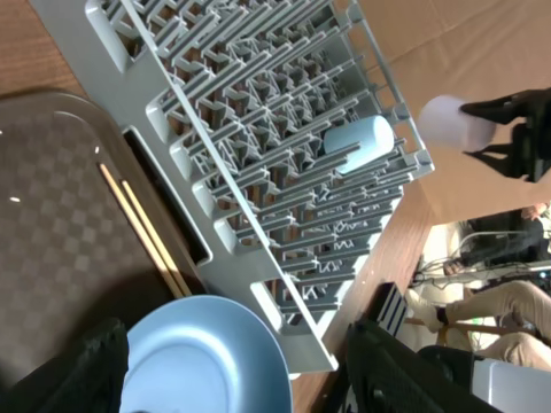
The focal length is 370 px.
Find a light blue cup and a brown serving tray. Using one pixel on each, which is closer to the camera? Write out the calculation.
Light blue cup: at (369, 131), depth ≈ 53.2 cm
Brown serving tray: at (43, 264), depth ≈ 29.0 cm
Comparison: 29.0 < 53.2
Answer: brown serving tray
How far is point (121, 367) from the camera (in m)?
0.09
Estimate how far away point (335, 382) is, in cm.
49.9
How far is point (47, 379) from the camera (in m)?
0.06
